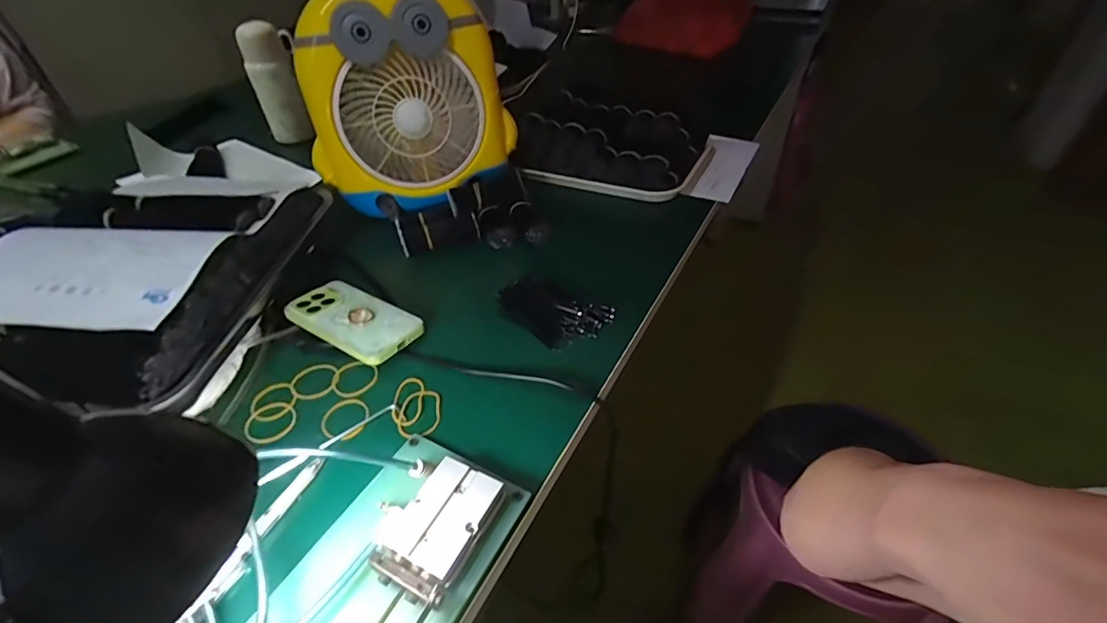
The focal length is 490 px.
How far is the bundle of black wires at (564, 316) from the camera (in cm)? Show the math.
Edge pixels: (500, 291), (598, 335)
Physical size ~ 11.8 cm
Apparent size = sqrt((598 - 500)**2 + (335 - 291)**2) = 107 px
Distance from the camera = focal length * physical size / apparent size = 490 * 11.8 / 107 = 54.0 cm
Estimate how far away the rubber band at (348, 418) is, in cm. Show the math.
Edge pixels: (321, 430), (366, 404)
Physical size ~ 4.9 cm
Apparent size = sqrt((366 - 321)**2 + (430 - 404)**2) = 52 px
Distance from the camera = focal length * physical size / apparent size = 490 * 4.9 / 52 = 46.2 cm
